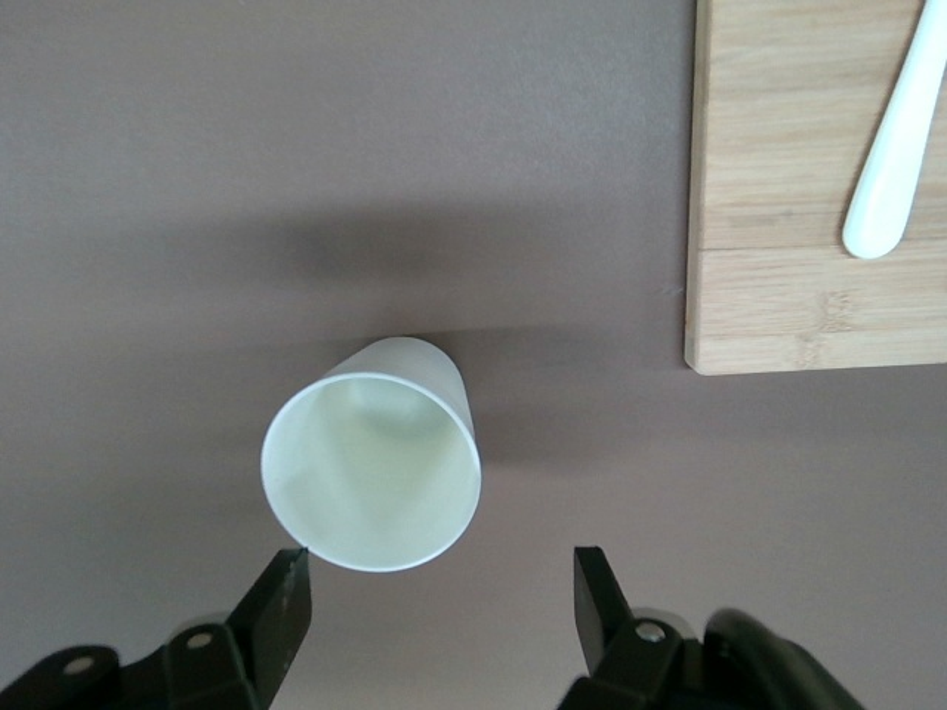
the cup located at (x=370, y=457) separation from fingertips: 4.0 inches
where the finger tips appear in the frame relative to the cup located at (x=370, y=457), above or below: below
